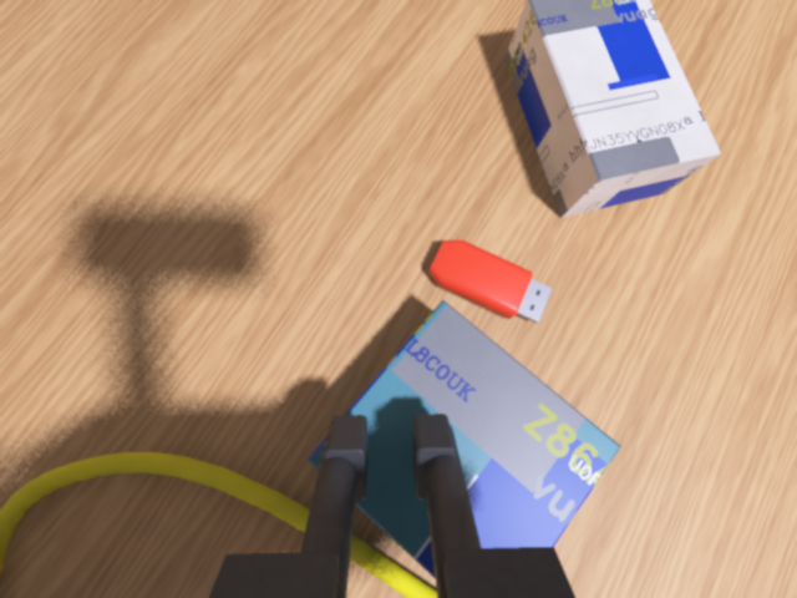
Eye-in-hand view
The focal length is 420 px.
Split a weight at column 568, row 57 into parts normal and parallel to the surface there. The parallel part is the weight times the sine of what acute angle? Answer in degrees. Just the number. 0
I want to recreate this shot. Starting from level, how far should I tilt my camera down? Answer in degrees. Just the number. 77
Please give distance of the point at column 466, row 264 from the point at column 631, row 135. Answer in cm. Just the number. 7.1
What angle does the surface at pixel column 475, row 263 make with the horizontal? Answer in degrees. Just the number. 0
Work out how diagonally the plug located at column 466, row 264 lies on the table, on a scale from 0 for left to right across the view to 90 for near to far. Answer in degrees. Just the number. 26
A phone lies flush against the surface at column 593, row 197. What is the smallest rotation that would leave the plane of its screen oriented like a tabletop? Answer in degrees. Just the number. 90
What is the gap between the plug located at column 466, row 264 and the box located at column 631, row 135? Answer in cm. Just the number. 2.9
